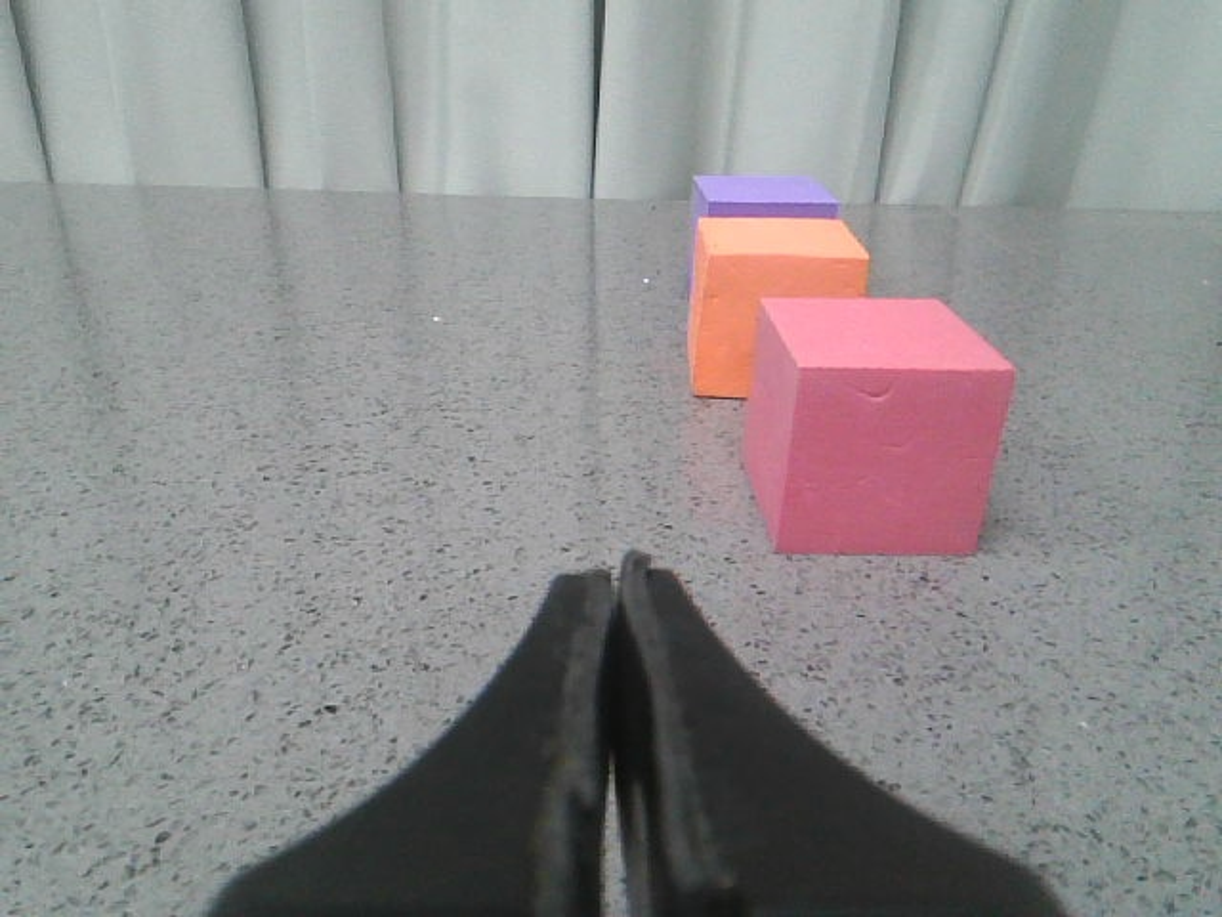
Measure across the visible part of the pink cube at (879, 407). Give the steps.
True span ≈ 8.2 cm
Edge pixels: (879, 298), (879, 553)
Span in the image = 553 − 298 = 255 px
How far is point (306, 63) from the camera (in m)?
0.665
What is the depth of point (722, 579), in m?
0.265
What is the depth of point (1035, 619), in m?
0.252
